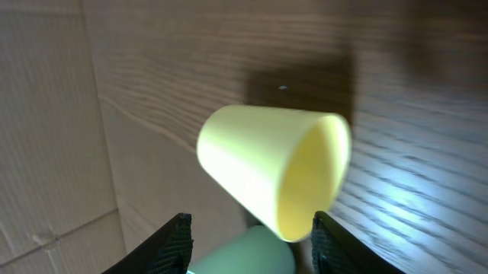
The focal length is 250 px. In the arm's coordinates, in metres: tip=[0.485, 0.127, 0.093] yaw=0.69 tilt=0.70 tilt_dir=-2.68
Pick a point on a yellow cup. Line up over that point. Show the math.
Yellow cup: pixel (273, 151)
Spot straight below the gripper: (283, 194)
Offset right in the image ≈ -0.012 m
Offset up in the image ≈ 0.017 m
Image right, in the arm's axes = (cos(yaw), sin(yaw)) = (cos(0.69), sin(0.69)) = (0.771, 0.637)
Image up, in the arm's axes = (-sin(yaw), cos(yaw)) = (-0.637, 0.771)
Move = offset right * image right + offset up * image up = -0.012 * (0.771, 0.637) + 0.017 * (-0.637, 0.771) = (-0.020, 0.005) m
Target = tip + move = (0.485, 0.127) + (-0.020, 0.005) = (0.465, 0.132) m
Length of the move = sqrt((-0.020)^2 + 0.005^2) = 0.021 m
Already lined up (within 0.02 m)? 0.021 >= 0.02, so no
